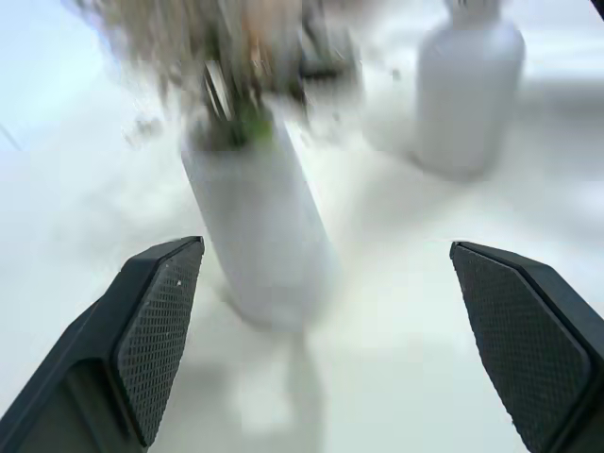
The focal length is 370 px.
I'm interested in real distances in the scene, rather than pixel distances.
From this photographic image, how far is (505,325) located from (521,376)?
10 millimetres

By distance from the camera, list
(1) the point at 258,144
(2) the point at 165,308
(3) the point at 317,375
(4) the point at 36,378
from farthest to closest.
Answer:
(3) the point at 317,375, (1) the point at 258,144, (2) the point at 165,308, (4) the point at 36,378

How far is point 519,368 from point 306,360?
183 millimetres

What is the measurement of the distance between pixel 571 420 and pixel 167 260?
0.08 m

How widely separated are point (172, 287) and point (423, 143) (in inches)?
11.75

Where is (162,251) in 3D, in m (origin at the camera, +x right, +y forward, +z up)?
(-0.031, 0.084, -0.005)

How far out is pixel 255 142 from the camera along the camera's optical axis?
168mm

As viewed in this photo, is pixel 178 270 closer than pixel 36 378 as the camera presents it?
No

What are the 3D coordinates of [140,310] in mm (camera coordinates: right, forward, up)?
(-28, 65, -14)

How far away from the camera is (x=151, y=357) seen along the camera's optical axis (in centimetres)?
6.9

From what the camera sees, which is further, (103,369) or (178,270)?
(178,270)

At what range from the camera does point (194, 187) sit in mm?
184

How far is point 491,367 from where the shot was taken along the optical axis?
0.273ft

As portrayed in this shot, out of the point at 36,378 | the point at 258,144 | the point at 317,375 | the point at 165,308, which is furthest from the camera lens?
the point at 317,375

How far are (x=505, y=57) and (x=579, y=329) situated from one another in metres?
0.26

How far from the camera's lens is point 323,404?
0.22m

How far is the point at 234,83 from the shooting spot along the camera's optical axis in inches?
4.57

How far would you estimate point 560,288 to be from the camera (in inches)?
2.75

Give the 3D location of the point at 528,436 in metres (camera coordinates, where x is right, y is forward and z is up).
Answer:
(0.043, 0.070, -0.040)

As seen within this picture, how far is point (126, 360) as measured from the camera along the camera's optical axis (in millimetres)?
60

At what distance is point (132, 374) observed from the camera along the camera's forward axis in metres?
0.06

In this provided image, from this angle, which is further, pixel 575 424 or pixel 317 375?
pixel 317 375
